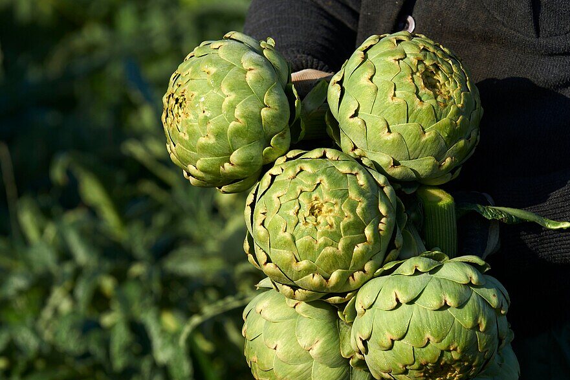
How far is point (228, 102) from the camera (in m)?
1.369
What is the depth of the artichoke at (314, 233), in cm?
134.7
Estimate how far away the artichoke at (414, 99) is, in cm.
137.6
